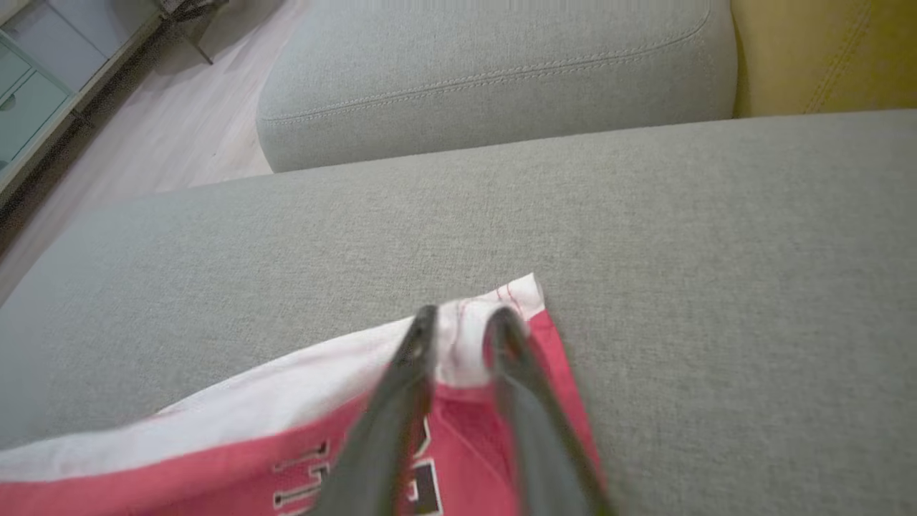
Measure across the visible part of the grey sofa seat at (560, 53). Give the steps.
True size ≈ 52.6 cm
Edge pixels: (263, 90), (733, 33)
Size in pixels = √((733 − 263)² + (90 − 33)²) = 473 px
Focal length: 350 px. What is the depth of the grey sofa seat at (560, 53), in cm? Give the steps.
Depth = focal length × true size / size in pixels = 350 × 52.6 / 473 = 38.9 cm
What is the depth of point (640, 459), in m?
0.124
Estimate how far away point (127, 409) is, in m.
0.214
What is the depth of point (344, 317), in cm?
19.4
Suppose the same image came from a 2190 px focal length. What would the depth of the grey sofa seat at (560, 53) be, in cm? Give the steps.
Depth = focal length × true size / size in pixels = 2190 × 52.6 / 473 = 243.5 cm
